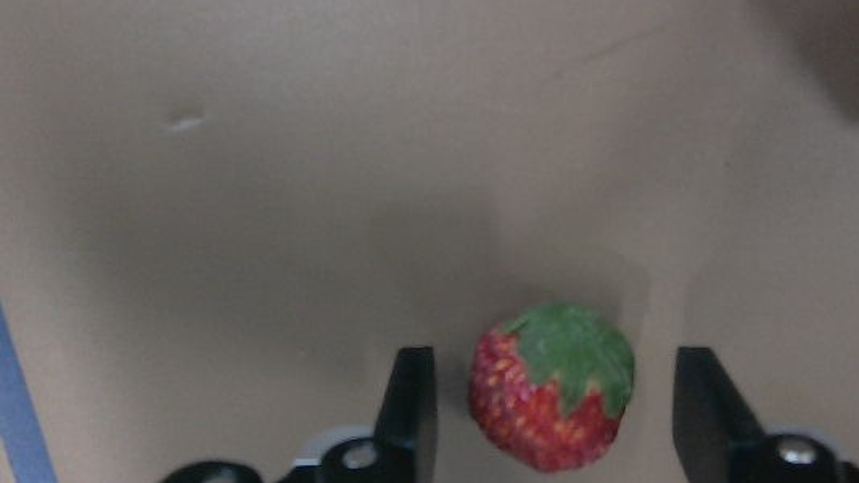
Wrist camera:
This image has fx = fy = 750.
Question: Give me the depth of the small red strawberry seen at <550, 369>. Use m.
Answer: Roughly 0.135 meters from the viewpoint.

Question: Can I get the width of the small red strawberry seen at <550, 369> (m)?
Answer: My estimate is 0.029 meters.

